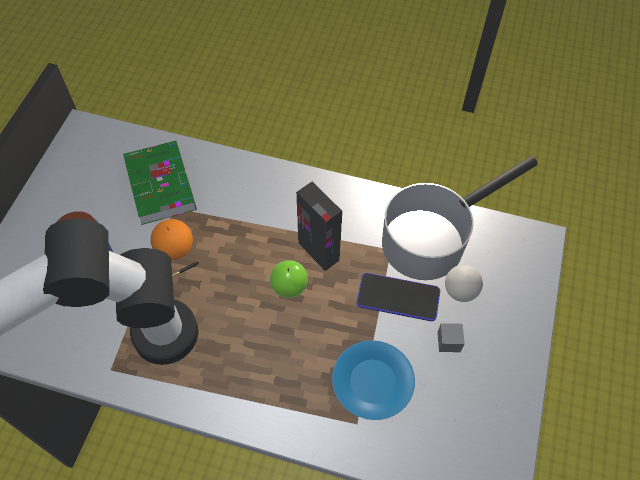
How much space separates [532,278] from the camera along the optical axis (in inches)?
53.91

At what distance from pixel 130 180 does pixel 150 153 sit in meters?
0.08

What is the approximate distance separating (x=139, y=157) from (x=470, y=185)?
149.6 centimetres

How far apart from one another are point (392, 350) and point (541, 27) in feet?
7.53

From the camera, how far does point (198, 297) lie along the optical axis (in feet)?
4.41

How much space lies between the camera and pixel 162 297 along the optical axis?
1.09 m

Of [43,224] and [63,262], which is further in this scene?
[43,224]

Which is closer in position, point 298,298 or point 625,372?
point 298,298

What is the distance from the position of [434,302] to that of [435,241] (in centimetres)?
14.0

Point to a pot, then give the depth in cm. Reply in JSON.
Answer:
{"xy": [434, 225], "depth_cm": 142.6}

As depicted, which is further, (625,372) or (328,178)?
(625,372)

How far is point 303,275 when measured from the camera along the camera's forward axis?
130.7 cm

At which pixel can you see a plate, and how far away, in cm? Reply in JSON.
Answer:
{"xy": [373, 380], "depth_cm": 125.6}

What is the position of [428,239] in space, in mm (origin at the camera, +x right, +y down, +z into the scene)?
(221, -1, 1409)

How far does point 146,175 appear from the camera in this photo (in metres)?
1.46

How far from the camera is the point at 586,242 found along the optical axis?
2.50 m

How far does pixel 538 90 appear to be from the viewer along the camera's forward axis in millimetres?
2879

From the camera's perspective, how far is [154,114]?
9.191ft

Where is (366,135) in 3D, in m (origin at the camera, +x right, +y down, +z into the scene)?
(0.185, -0.415, 2.752)
